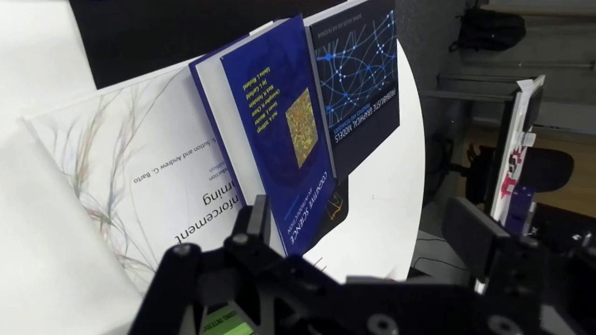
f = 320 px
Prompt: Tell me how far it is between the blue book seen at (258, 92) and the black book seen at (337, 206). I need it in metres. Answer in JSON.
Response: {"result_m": 0.355}

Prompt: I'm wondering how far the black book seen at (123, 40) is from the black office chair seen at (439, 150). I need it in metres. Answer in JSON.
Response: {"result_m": 3.249}

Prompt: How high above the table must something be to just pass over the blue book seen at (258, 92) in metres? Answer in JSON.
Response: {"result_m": 0.096}

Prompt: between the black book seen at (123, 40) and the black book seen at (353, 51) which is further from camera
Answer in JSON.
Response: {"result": "black book seen at (353, 51)"}

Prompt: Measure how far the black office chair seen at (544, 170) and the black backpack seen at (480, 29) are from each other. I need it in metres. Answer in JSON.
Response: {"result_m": 1.317}

